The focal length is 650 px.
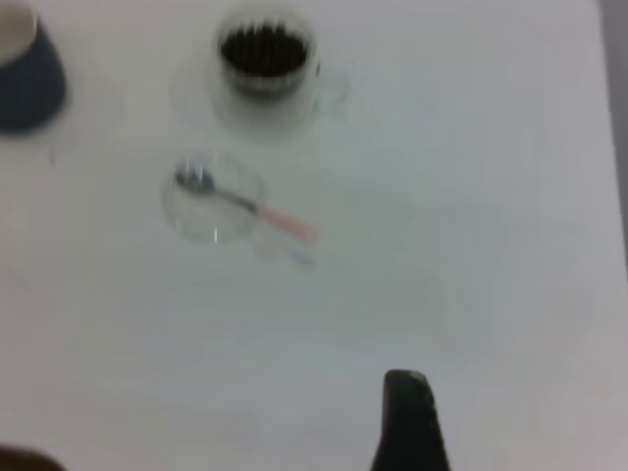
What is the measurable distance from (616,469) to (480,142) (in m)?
0.299

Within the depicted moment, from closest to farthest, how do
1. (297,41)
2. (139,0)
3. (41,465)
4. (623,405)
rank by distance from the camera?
(41,465), (623,405), (297,41), (139,0)

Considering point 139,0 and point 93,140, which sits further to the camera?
point 139,0

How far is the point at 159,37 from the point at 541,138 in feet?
1.252

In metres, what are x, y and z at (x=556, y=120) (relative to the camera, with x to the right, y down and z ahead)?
(0.234, -0.111, 0.640)

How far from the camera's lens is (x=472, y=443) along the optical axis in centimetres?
49.1

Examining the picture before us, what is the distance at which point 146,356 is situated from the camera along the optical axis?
499 mm

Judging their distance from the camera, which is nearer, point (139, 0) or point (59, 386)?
point (59, 386)

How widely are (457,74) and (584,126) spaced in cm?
13.0

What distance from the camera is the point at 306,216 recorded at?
0.568 metres

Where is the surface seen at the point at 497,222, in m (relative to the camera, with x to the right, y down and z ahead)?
(0.162, -0.011, 0.582)

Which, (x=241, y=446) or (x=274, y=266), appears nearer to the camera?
(x=241, y=446)

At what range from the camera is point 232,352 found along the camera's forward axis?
19.93 inches

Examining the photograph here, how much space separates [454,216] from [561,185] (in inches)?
4.30

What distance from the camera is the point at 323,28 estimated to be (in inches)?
26.34

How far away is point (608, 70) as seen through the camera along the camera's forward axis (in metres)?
0.808

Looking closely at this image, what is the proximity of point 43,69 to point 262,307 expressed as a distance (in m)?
0.269

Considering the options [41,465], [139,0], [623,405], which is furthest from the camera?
[139,0]

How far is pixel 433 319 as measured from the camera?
534 mm

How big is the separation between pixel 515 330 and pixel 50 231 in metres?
0.389

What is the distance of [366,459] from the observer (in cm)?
47.8

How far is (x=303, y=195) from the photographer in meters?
0.577

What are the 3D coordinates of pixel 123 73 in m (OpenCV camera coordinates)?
(-0.180, -0.154, 0.618)
